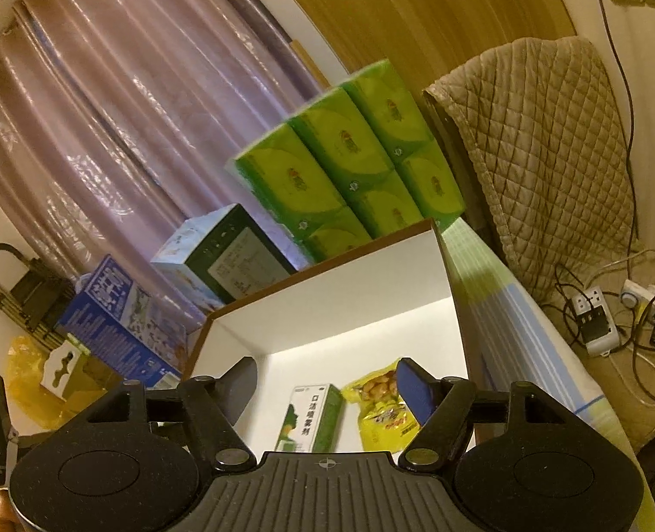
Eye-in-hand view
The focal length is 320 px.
Which one is closer up, the quilted chair near (539, 139) or the flat white-and-green carton near (317, 419)?
Answer:
The flat white-and-green carton, it seems.
Based on this photo, what's the distance between the spot at (437, 270) and the flat white-and-green carton near (317, 419) in inches?
Answer:
That's roughly 8.3 in.
Depth reading at the leaning blue box near (116, 324) in inches?
Answer:
Somewhere near 18.8 in.
Quick one: depth of the yellow snack packet near (384, 402) in inches?
Answer:
Maybe 12.0 in.
What is the distance between the camera and the power strip near (596, 320) in inches?
Answer:
17.2 in, roughly.
Along the viewing direction, how far away is the spot at (485, 109) in inches?
Answer:
It's roughly 17.2 in from the lens.
